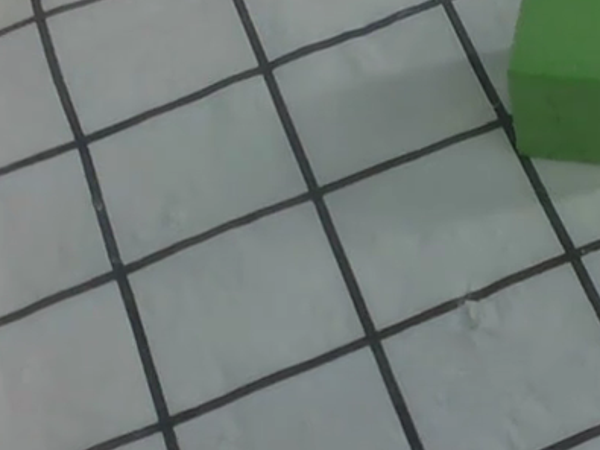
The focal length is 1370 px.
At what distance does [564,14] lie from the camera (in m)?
0.295

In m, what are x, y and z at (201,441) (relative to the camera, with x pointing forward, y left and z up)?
(0.302, 0.021, -0.047)

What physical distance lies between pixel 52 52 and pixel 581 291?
0.500 feet

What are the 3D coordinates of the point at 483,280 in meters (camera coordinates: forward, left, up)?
(0.308, -0.041, -0.013)

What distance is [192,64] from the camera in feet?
1.160

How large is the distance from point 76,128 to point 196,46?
3.7cm

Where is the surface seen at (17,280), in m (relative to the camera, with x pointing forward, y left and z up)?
(0.333, 0.066, -0.013)

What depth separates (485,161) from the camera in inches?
12.70

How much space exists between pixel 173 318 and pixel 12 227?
0.163ft

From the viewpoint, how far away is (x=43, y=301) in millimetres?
328

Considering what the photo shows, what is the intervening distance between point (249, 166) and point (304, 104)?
2.1cm

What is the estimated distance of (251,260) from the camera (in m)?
0.322

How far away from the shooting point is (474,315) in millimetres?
304

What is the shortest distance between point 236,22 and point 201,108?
2.7 centimetres

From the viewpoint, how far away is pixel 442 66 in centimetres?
33.8

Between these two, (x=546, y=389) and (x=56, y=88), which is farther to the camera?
(x=56, y=88)

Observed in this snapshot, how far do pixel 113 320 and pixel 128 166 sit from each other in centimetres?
4.2

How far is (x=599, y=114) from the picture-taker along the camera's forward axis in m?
0.297

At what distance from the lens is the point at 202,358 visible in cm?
31.2
